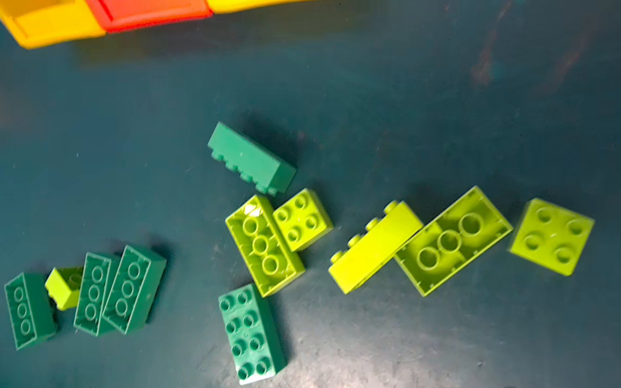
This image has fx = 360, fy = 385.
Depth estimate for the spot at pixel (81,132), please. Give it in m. approximately 0.379 meters
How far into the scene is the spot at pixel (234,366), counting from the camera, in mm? approximately 287 millimeters
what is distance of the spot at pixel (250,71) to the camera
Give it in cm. approximately 31.8 centimeters
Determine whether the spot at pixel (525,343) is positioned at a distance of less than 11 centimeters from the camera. no
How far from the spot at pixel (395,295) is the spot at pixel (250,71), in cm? approximately 21.0 centimeters
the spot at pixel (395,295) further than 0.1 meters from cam yes
